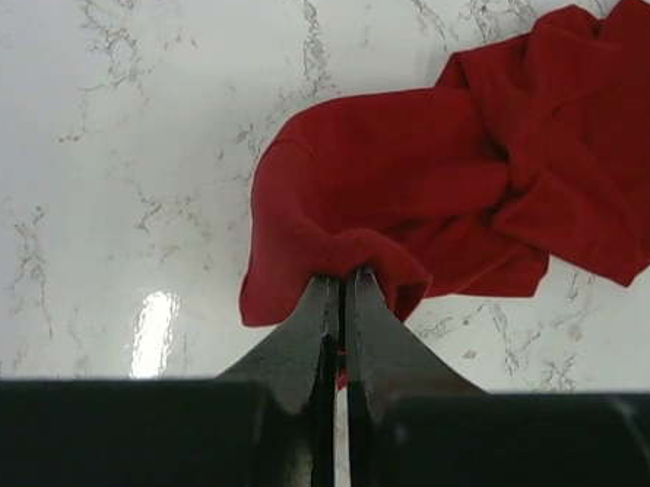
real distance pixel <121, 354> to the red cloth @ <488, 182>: 29 centimeters
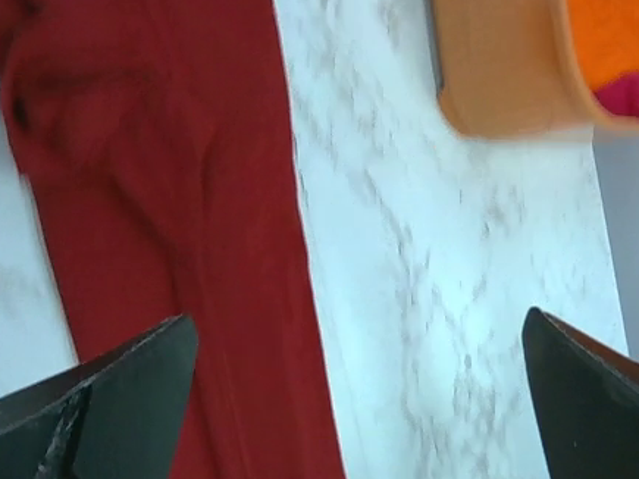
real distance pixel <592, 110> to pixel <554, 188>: 27 centimeters
